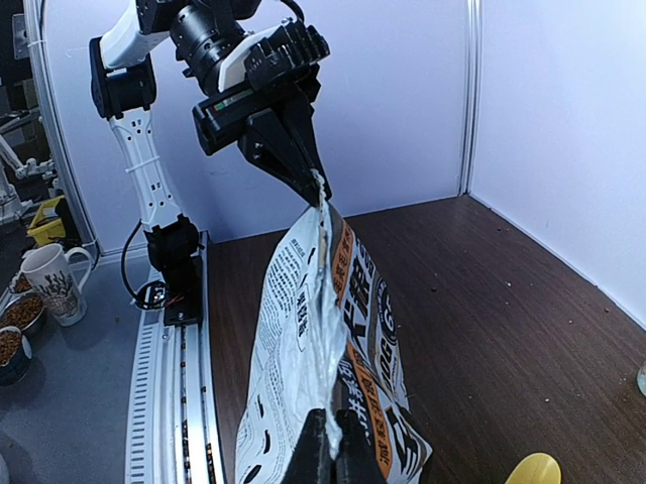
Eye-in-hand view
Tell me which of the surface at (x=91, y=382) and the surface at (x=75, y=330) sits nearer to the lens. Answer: The surface at (x=91, y=382).
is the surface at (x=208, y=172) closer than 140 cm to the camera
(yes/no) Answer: Yes.
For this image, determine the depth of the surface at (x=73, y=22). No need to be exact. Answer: 46 cm.
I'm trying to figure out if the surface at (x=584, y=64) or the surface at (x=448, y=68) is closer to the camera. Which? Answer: The surface at (x=584, y=64).
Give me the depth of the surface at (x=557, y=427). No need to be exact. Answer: 32 cm.
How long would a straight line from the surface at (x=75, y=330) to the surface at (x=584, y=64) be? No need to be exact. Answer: 110 cm.
